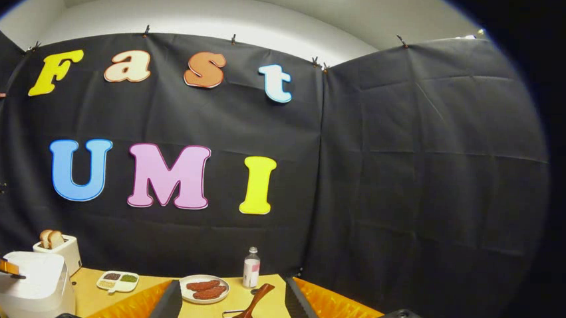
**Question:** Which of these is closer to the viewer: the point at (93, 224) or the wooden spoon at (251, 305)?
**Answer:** the wooden spoon at (251, 305)

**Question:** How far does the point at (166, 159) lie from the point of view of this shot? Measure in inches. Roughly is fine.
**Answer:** 32 inches

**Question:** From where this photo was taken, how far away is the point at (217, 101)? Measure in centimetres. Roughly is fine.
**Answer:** 95 centimetres

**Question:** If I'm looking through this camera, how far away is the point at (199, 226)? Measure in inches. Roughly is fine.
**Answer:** 33 inches

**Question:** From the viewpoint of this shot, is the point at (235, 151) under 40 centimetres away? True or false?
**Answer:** false

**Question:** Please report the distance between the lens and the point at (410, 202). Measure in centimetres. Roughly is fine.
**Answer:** 80 centimetres

